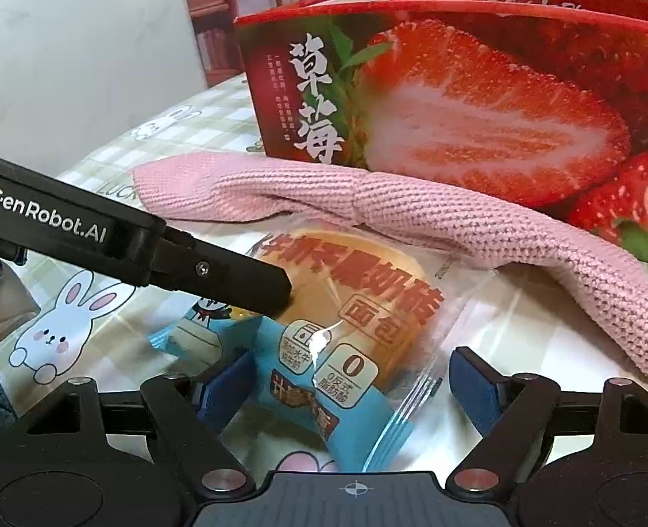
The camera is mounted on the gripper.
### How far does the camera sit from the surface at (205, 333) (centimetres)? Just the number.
16.3

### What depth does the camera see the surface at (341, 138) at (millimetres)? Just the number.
269

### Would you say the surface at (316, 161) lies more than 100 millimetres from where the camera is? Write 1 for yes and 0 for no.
1

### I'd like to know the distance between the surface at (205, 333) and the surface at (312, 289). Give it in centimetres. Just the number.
4.9

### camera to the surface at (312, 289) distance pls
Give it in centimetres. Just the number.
14.7

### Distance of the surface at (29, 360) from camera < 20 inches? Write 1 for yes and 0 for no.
1

